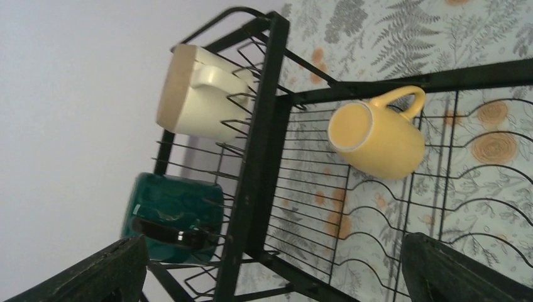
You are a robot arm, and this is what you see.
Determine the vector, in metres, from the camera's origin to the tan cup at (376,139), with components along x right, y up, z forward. [0.110, 0.010, 0.274]
